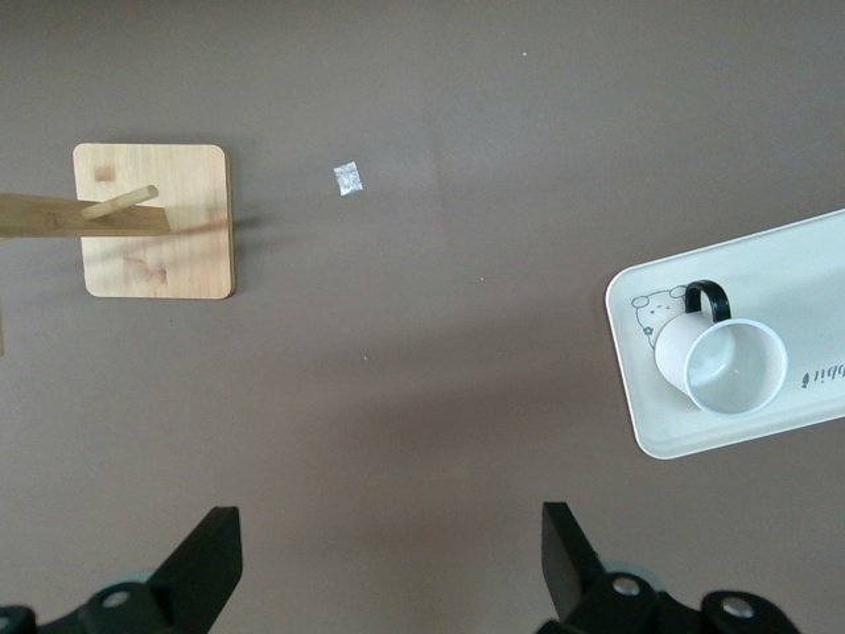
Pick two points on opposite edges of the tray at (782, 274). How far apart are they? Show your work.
True span ≈ 21.8 cm
Edge pixels: (720, 244), (767, 435)
Apparent span = √((767 − 720)² + (435 − 244)²) = 197 px
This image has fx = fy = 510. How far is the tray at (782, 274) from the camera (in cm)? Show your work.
Distance from the camera = focal length × true span / apparent span = 510 × 21.8 / 197 = 56.4 cm
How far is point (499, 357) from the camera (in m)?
0.55
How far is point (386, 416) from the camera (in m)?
0.57
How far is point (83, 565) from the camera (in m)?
0.61
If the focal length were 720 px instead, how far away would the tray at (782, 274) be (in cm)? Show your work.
Distance from the camera = focal length × true span / apparent span = 720 × 21.8 / 197 = 79.7 cm
